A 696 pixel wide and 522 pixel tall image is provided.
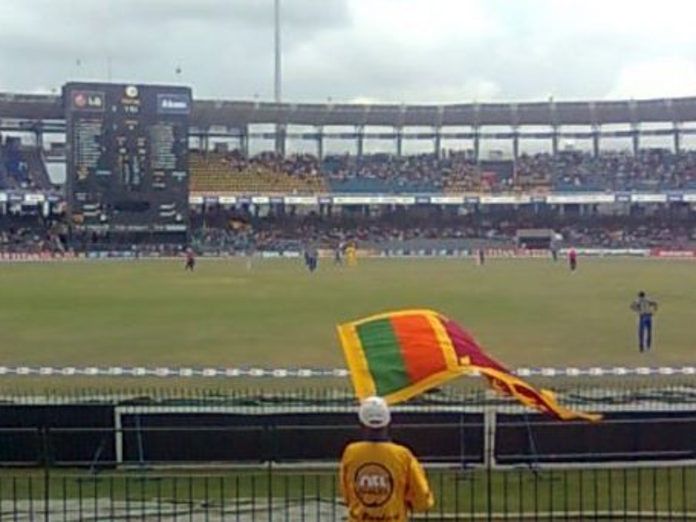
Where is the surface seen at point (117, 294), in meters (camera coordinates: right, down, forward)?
(-9.12, 1.33, 47.05)

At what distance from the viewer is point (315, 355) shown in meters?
27.2

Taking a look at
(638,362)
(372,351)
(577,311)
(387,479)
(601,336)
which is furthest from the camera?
(577,311)

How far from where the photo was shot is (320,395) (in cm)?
2043

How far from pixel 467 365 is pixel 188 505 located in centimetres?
580

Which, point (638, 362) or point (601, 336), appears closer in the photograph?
point (638, 362)

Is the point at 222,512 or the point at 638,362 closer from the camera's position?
the point at 222,512

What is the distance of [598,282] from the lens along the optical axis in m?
54.3

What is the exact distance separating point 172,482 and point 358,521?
8079 mm

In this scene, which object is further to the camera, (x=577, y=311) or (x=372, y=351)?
(x=577, y=311)

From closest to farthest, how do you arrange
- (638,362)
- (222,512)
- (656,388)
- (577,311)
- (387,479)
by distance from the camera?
1. (387,479)
2. (222,512)
3. (656,388)
4. (638,362)
5. (577,311)

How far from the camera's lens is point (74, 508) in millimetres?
13525

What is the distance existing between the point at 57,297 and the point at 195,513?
33.6m

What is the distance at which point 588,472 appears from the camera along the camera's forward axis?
1568 cm

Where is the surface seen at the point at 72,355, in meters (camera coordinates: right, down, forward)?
(-6.41, 2.21, 27.71)

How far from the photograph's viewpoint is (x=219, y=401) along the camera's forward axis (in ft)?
59.3

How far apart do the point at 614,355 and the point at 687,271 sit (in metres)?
38.4

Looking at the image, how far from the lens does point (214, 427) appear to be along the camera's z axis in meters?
16.0

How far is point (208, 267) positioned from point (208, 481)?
185 ft

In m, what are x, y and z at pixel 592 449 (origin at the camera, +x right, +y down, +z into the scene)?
(3.33, 2.56, 16.13)

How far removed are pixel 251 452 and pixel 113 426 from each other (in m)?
1.89

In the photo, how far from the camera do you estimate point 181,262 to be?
256 ft

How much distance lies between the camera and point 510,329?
1282 inches
